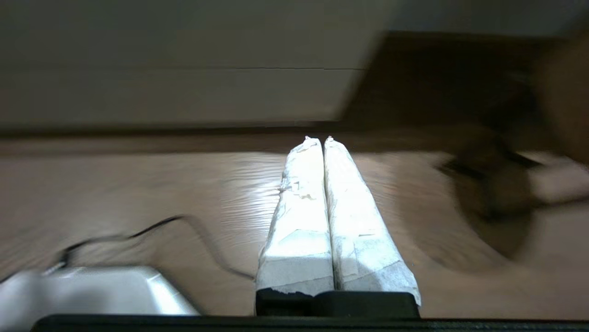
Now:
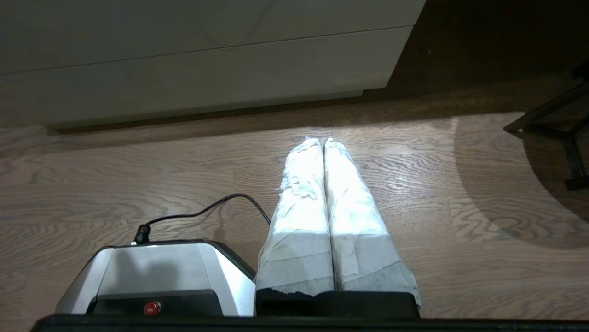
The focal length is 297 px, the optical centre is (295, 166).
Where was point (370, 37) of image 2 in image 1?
[322, 74]
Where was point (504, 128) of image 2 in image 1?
[433, 165]
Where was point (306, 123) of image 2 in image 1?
[257, 148]
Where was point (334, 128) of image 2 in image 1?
[283, 155]
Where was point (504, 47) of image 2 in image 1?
[434, 95]
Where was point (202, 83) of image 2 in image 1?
[152, 99]
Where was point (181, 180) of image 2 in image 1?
[116, 198]
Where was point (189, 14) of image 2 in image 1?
[146, 30]
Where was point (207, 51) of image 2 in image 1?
[161, 68]
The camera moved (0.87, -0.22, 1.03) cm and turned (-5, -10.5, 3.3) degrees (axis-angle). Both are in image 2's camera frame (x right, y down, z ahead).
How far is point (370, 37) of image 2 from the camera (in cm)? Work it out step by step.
Match in image 1: (322, 74)
Lens distortion: small
Without the rotation = (322, 74) rotated by (5, 10.5, -3.3) degrees = (374, 38)
Shift in x = 374 − 370 = 4 px, too small to triangulate
Depth by eye ≈ 58.5 cm
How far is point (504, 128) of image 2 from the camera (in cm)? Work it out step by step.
Match in image 1: (433, 165)
Lens distortion: small
Without the rotation = (433, 165) rotated by (5, 10.5, -3.3) degrees = (506, 127)
Shift in x = 506 − 504 = 2 px, too small to triangulate
Depth by eye ≈ 84.8 cm
